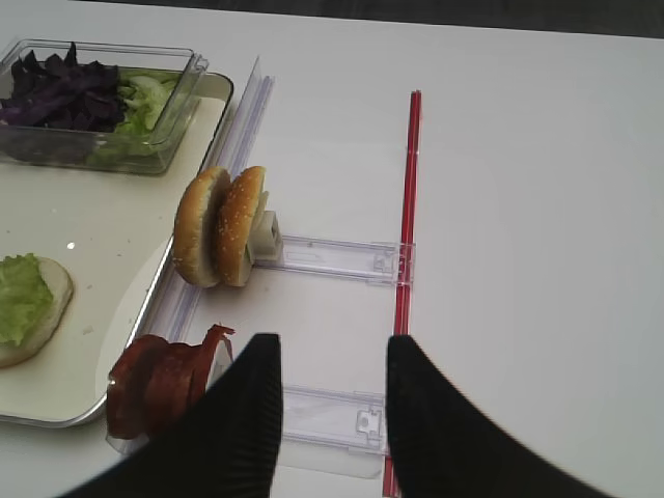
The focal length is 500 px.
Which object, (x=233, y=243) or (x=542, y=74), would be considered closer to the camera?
(x=233, y=243)

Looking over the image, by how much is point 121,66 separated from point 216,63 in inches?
4.01

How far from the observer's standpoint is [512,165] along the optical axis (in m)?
0.478

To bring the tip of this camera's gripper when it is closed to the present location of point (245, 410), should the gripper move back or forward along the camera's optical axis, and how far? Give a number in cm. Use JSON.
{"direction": "back", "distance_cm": 3.6}

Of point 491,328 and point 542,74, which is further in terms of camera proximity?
point 542,74

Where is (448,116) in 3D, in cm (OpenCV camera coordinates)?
(11.7, -12.0, 52.2)

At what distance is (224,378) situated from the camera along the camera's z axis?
0.309 feet

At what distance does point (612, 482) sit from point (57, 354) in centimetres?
37.5

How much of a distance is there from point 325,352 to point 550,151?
11.67 inches

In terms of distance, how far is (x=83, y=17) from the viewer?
64.7 cm

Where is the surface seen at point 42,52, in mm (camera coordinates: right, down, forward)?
(-306, -189, 533)

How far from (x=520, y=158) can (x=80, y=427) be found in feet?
1.388

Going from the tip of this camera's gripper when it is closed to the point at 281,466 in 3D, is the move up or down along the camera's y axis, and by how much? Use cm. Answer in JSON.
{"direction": "down", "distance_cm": 11.2}

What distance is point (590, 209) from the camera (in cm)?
44.4

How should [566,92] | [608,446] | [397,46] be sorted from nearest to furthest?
1. [608,446]
2. [566,92]
3. [397,46]

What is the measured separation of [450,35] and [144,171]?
39.0cm

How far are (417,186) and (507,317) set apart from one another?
0.145 m

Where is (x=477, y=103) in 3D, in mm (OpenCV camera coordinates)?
(150, -137, 535)

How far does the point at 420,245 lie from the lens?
421mm

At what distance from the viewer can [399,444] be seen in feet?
0.327

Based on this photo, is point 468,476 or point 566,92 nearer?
point 468,476

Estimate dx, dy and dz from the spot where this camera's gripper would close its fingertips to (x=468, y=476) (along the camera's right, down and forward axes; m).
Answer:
(0.017, -0.002, -0.054)

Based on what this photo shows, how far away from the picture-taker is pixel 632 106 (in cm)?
52.9

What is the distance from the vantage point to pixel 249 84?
0.557m

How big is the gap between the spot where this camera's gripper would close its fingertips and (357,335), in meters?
0.256

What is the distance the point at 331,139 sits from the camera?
50.2cm

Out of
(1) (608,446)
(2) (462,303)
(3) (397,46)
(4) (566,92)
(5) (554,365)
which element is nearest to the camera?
(1) (608,446)
